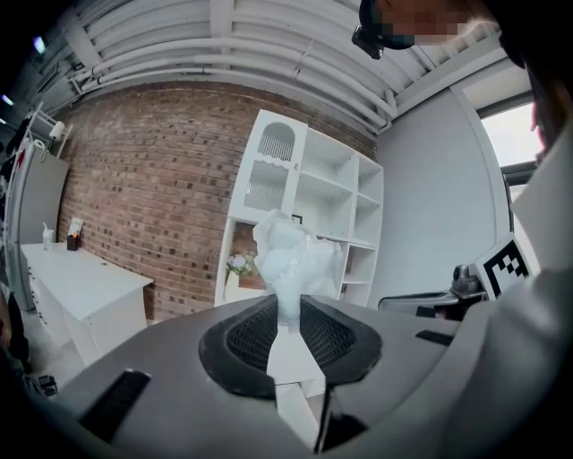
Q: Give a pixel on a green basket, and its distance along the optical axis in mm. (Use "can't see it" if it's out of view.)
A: can't see it
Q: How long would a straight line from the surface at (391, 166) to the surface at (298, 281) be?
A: 1543 millimeters
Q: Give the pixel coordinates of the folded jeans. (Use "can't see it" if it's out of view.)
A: can't see it
